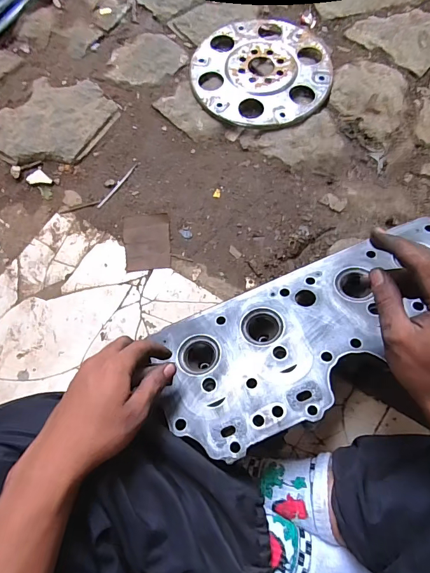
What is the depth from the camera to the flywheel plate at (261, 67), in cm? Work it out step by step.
Opposite edges: (189, 73), (333, 73)
Physical size parallel to the image plane ≈ 27.4 cm
Apparent size = 333 − 189 = 144 px
Focal length ≈ 370 px
Depth = focal length × physical size ÷ apparent size = 370 × 27.4 ÷ 144 = 70.4 cm
